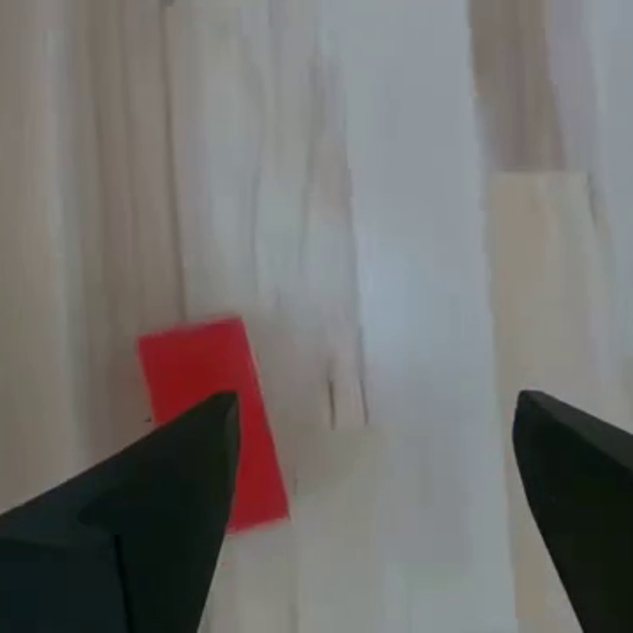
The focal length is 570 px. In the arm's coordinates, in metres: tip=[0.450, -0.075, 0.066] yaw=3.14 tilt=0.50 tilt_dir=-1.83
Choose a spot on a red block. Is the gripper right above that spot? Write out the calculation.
Red block: at (192, 364)
Going straight down, the gripper lands at: (332, 406)
Gap right in the image ≈ -0.042 m
Gap up in the image ≈ 0.012 m
Image right, in the arm's axes = (cos(yaw), sin(yaw)) = (cos(3.14), sin(3.14)) = (-1.000, 0.002)
Image up, in the arm's axes = (-sin(yaw), cos(yaw)) = (-0.002, -1.000)
Move = gap right × image right + gap up × image up = -0.042 × (-1.000, 0.002) + 0.012 × (-0.002, -1.000) = (0.042, -0.012) m
Goal = tip + move = (0.450, -0.075) + (0.042, -0.012) = (0.492, -0.087) m
Distance to move = √(0.042² + (-0.012)²) = 0.044 m
Lined up (within 0.02 m)? 0.044 ≥ 0.02, so no
